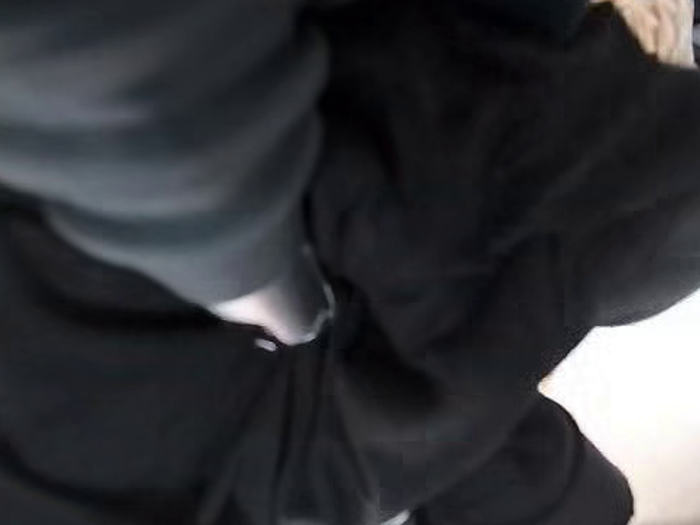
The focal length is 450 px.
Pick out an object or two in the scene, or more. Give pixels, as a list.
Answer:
- black garment (494,222)

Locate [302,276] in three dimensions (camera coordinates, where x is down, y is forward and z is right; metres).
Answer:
(0.003, 0.098, -0.010)

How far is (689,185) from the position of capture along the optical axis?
91 mm

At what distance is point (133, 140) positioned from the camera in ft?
0.21

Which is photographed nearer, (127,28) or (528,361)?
(127,28)

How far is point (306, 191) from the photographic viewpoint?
0.280 feet

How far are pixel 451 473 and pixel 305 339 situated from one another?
52 mm

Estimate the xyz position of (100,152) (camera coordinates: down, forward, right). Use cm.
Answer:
(-1.5, 6.6, -3.5)

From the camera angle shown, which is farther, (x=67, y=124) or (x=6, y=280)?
(x=6, y=280)

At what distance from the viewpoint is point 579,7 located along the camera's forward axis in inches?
3.23

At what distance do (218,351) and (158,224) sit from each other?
0.04 m

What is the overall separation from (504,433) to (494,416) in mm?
11

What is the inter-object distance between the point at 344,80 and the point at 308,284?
0.04 m

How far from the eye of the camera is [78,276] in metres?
0.10

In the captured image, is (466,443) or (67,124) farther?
(466,443)

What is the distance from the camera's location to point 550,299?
92mm

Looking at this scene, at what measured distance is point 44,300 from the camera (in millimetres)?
97

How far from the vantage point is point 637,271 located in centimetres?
9.5
